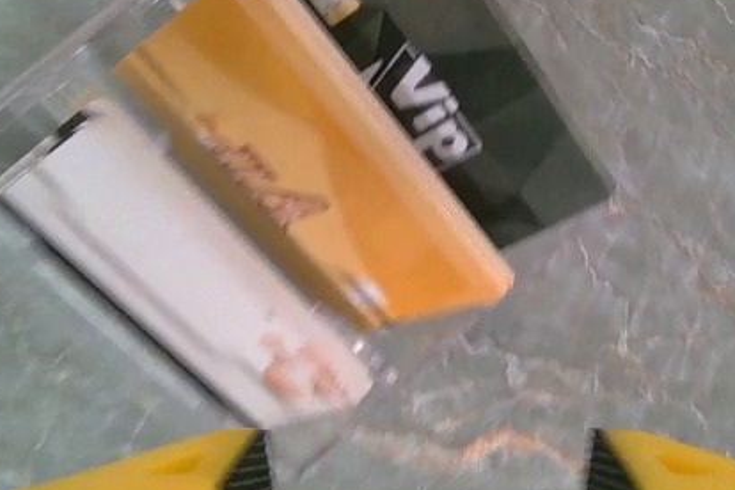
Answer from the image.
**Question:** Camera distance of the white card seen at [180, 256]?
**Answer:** The camera is 0.150 m from the white card seen at [180, 256].

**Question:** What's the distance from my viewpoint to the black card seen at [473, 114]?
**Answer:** About 0.157 m.

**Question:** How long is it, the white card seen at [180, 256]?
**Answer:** Somewhere around 0.085 m.

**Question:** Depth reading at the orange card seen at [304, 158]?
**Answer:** That's 0.149 m.

